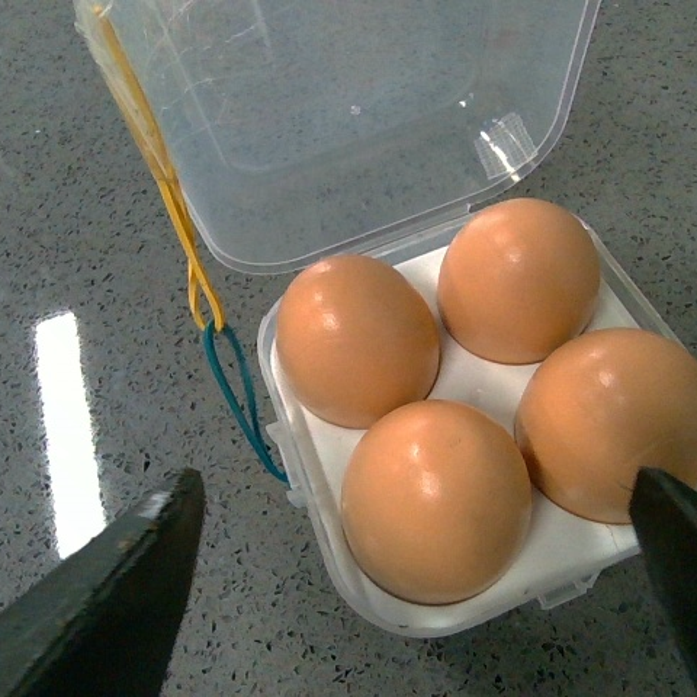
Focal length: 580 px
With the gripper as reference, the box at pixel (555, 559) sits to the right.
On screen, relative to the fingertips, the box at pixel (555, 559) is lower.
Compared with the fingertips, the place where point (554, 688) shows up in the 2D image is lower.
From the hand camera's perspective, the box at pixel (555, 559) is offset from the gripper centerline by 3.2 cm down.
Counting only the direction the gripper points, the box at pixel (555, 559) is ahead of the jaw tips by 1.1 cm.
